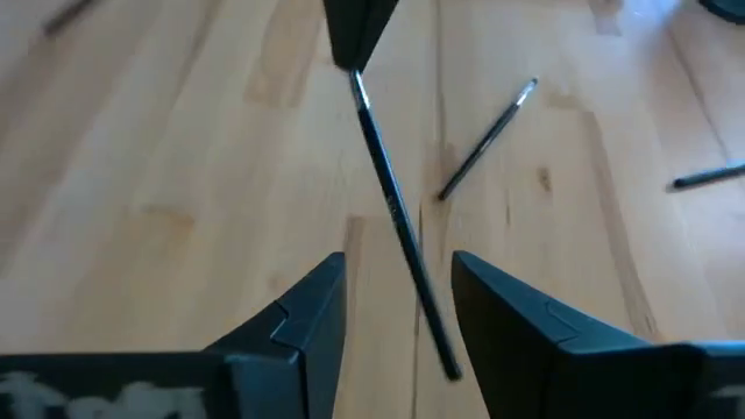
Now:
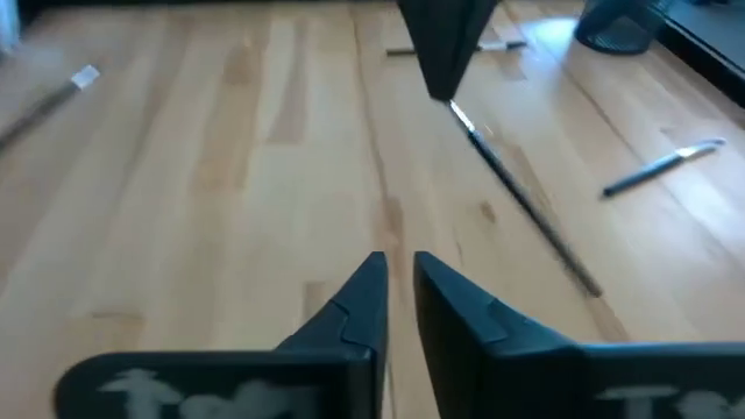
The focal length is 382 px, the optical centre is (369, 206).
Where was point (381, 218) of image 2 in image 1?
[433, 165]
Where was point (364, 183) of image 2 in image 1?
[422, 124]
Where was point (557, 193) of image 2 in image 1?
[622, 172]
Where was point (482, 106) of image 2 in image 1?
[562, 58]
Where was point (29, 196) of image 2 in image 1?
[89, 79]
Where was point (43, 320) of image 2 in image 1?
[102, 207]
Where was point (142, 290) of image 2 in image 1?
[192, 195]
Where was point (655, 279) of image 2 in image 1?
[704, 282]
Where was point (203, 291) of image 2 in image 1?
[249, 207]
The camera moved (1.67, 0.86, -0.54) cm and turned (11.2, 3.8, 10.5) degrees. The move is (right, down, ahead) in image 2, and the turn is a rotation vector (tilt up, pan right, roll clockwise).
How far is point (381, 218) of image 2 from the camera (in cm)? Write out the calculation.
Match in image 1: (433, 165)
Lens distortion: small
Without the rotation = (433, 165) rotated by (-11.2, -3.8, -10.5) degrees = (405, 231)
Parallax in x = 405 - 381 = 24 px
Pixels from centre = 405 - 369 = 36 px
Depth = (focal length · move right - pixels from centre · move ahead) / parallax = (382 · 1.67 - 36 · (-0.54)) / 24 = (637.94 - (-19.44)) / 24 = 657.38 / 24 = 27.4 cm
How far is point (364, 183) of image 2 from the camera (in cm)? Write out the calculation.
Match in image 1: (422, 124)
Lens distortion: small
Without the rotation = (422, 124) rotated by (-11.2, -3.8, -10.5) degrees = (387, 194)
Parallax in x = 387 - 364 = 23 px
Pixels from centre = 387 - 369 = 18 px
Depth = (focal length · move right - pixels from centre · move ahead) / parallax = (382 · 1.67 - 18 · (-0.54)) / 23 = (637.94 - (-9.72)) / 23 = 647.66 / 23 = 28.2 cm
